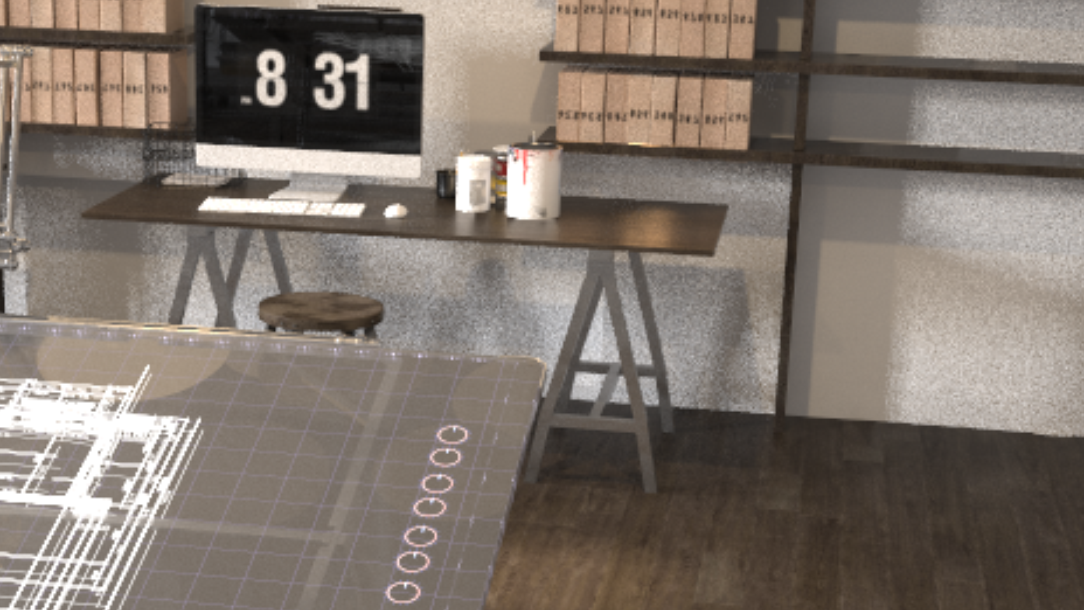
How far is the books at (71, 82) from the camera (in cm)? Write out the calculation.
Opposite edges: (69, 48), (71, 124)
True size ~ 22.5 cm
Size in pixels = sqrt((71 - 69)**2 + (124 - 48)**2) = 76 px
Focal length ~ 2070 px
Depth = focal length * true size / size in pixels = 2070 * 22.5 / 76 = 612.8 cm
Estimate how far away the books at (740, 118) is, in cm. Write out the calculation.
Opposite edges: (741, 77), (737, 150)
True size ~ 20.6 cm
Size in pixels = sqrt((741 - 737)**2 + (150 - 77)**2) = 73 px
Depth = focal length * true size / size in pixels = 2070 * 20.6 / 73 = 584.1 cm
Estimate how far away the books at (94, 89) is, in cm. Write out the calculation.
Opposite edges: (97, 50), (97, 126)
True size ~ 22.5 cm
Size in pixels = 126 - 50 = 76 px
Depth = focal length * true size / size in pixels = 2070 * 22.5 / 76 = 612.8 cm
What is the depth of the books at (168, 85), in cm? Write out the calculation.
Opposite edges: (167, 50), (170, 130)
True size ~ 23.4 cm
Size in pixels = sqrt((170 - 167)**2 + (130 - 50)**2) = 80 px
Depth = focal length * true size / size in pixels = 2070 * 23.4 / 80 = 605.5 cm
